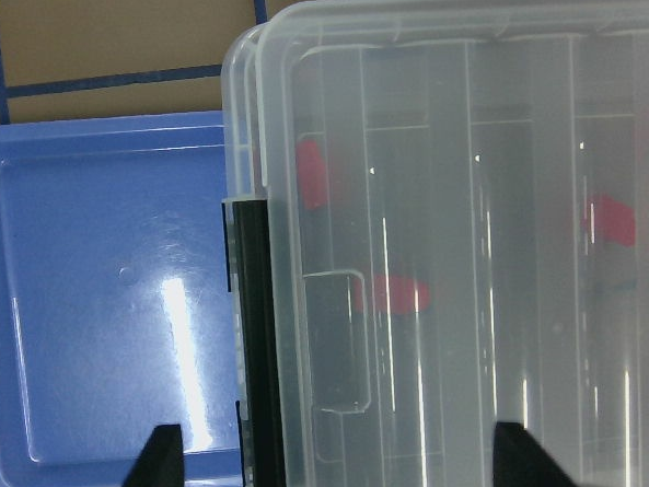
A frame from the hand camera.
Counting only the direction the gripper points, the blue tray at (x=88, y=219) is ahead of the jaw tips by 30.5 cm.
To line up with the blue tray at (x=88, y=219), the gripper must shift left.
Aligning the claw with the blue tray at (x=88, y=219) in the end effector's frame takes 20.6 cm left and 5.0 cm up.
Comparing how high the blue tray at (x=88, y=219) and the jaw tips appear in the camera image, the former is higher.
